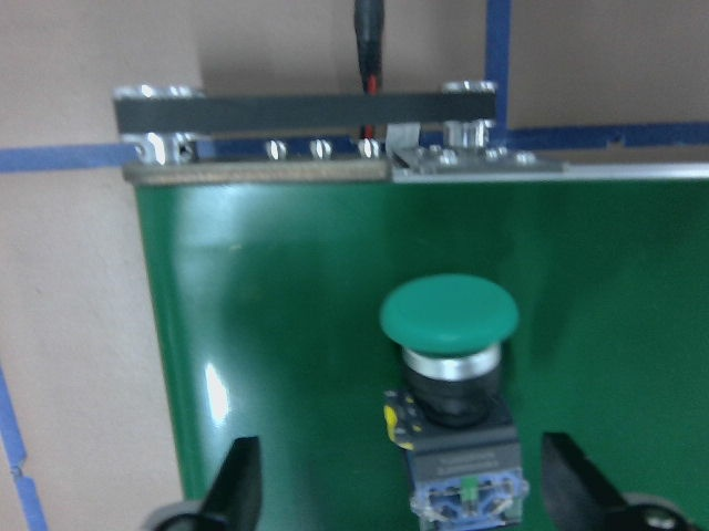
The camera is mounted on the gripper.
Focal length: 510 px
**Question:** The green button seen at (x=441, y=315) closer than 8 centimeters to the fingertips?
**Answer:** Yes

